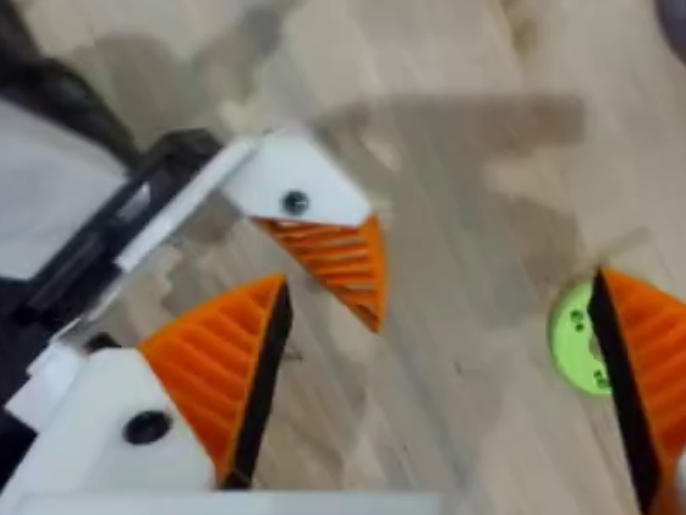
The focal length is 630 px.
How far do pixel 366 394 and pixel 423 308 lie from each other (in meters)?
0.08

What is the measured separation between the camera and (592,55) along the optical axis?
0.40 meters

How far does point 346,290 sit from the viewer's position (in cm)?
27.8

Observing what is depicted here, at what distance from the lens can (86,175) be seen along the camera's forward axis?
9.36 inches

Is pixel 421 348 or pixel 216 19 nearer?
pixel 216 19

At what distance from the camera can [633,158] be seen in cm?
41.5

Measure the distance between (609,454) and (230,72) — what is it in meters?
0.40

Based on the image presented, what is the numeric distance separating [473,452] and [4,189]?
376mm

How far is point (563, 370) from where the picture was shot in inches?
17.12

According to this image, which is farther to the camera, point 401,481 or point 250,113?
point 401,481

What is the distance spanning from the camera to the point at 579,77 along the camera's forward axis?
40.6cm

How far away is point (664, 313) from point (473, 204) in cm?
28.4

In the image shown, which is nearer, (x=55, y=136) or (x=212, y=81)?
(x=55, y=136)

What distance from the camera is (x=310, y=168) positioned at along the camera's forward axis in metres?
0.26

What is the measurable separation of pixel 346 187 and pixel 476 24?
0.21 meters

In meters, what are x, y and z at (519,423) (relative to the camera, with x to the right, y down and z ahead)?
(0.136, 0.129, 0.469)

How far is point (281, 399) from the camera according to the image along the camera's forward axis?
0.48 m

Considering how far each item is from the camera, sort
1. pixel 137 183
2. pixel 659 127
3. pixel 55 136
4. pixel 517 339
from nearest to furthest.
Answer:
pixel 55 136, pixel 137 183, pixel 659 127, pixel 517 339

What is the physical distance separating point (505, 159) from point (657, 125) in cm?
10.8

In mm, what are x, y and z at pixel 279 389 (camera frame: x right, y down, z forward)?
(-46, 99, 480)

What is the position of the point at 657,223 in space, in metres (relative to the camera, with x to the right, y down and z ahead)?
(0.225, -0.025, 0.424)

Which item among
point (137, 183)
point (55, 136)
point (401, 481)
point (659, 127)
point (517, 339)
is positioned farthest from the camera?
point (401, 481)

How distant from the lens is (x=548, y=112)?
41.4 centimetres
